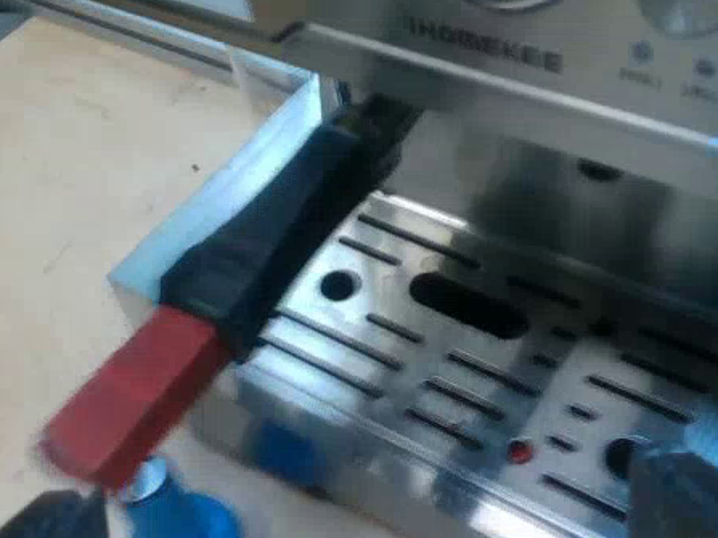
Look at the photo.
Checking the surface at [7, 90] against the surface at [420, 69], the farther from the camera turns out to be the surface at [7, 90].
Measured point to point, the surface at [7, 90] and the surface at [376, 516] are forty-two centimetres apart.
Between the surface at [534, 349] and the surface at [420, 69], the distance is nineteen centimetres.
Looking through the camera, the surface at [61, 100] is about sixty-six centimetres away.
